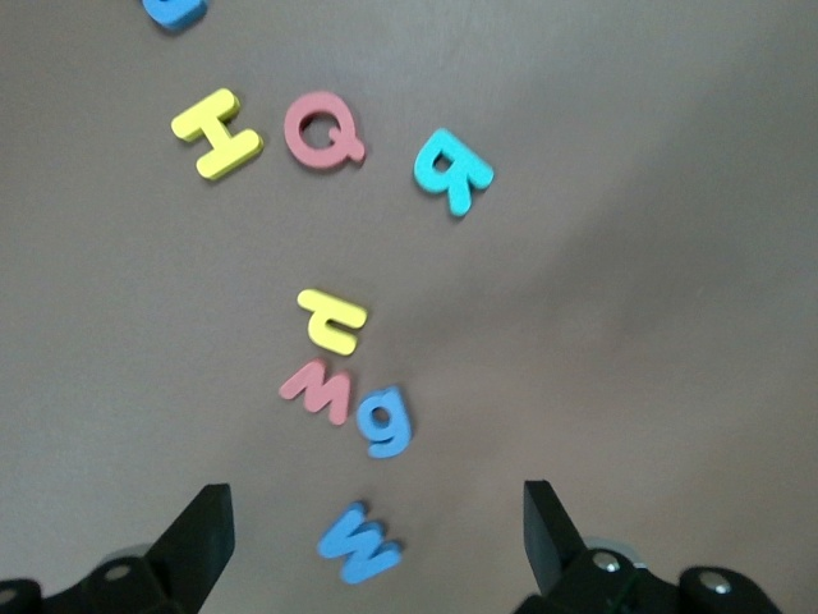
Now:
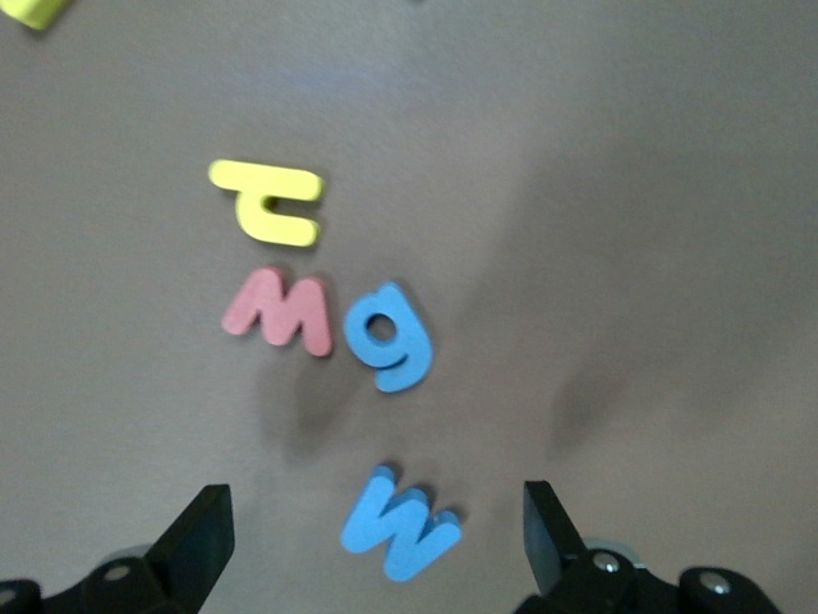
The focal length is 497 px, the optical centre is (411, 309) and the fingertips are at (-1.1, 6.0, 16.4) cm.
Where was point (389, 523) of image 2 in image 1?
[353, 543]
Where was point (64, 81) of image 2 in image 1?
[219, 214]
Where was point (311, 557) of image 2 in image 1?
[292, 554]
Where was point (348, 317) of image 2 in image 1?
[361, 403]
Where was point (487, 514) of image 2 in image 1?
[420, 549]
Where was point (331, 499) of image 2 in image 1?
[316, 520]
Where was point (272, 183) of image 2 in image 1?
[335, 311]
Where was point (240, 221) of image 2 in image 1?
[309, 331]
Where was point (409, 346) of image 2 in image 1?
[396, 431]
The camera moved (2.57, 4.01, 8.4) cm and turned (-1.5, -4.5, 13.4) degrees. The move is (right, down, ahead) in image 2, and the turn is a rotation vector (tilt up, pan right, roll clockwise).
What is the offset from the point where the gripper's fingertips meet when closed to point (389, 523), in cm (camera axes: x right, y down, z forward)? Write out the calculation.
In image 1: (353, 543)
Lens distortion: small
With the camera's turn undone = (353, 543) rotated by (1.5, 4.5, -13.4) degrees = (446, 529)
Parallax in x = 446 - 389 = 57 px
Pixels from centre = 446 - 411 = 35 px
Depth = (focal length × move right - pixels from centre × move ahead) / parallax = (497 × 2.57 - 35 × 8.4) / 57 = (1277.29 - 294) / 57 = 983.29 / 57 = 17.3 cm
Right of the camera = (x - centre x) × depth / focal length = (389 - 411) × 17.3 / 497 = -0.8 cm
Down from the camera = (y - centre y) × depth / focal length = (523 - 309) × 17.3 / 497 = 7.4 cm
Offset = (right, down, depth) - fingertips = (-0.8, 7.4, 17.3) - (-1.1, 6.0, 16.4) = (0.3, 1.4, 0.9) cm
Between the fingers? maybe
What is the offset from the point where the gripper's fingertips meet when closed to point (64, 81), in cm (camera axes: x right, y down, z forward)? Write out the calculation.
In image 1: (219, 214)
Lens distortion: small
With the camera's turn undone = (219, 214) rotated by (1.5, 4.5, -13.4) degrees = (244, 245)
Parallax in x = 244 - 64 = 180 px
Pixels from centre = 244 - 411 = -167 px
Depth = (focal length × move right - pixels from centre × move ahead) / parallax = (497 × 2.57 - (-167) × 8.4) / 180 = (1277.29 - (-1402.8)) / 180 = 2680.09 / 180 = 14.9 cm
Right of the camera ≈ -10.6 cm
Down from the camera ≈ -6.9 cm
Offset = (right, down, depth) - fingertips = (-10.6, -6.9, 14.9) - (-1.1, 6.0, 16.4) = (-9.5, -12.9, -1.5) cm
Between the fingers? no
